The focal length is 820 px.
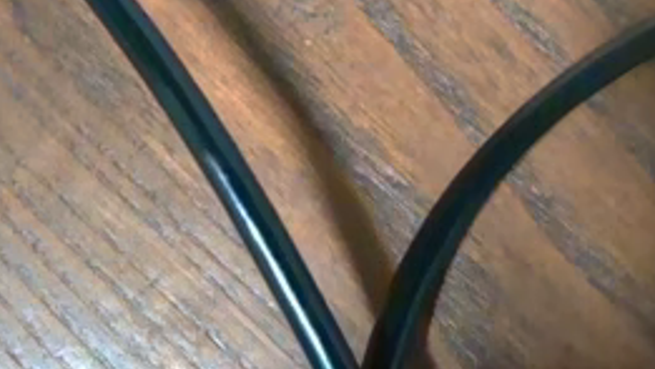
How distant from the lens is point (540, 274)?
10.1 centimetres

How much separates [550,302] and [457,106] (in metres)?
0.028

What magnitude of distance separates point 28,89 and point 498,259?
65 mm

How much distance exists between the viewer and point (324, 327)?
0.095m

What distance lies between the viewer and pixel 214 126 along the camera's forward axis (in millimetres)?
103

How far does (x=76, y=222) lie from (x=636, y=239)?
0.072 metres

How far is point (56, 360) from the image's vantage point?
10.4cm

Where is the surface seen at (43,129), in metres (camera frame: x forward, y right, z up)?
(0.110, -0.037, 0.007)

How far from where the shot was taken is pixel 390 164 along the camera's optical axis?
0.346ft

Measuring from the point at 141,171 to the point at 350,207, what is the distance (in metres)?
0.028

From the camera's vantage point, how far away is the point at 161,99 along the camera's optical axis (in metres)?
0.105

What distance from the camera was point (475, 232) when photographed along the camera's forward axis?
10.3 cm

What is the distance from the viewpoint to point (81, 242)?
107mm

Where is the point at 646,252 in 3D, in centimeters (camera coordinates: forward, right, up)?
(10.1, 4.0, -0.9)

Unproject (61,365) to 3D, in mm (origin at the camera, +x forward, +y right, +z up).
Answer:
(104, -34, -23)

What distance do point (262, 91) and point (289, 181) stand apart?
0.041 ft

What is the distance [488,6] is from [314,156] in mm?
30

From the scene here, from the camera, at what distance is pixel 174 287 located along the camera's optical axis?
10.4cm
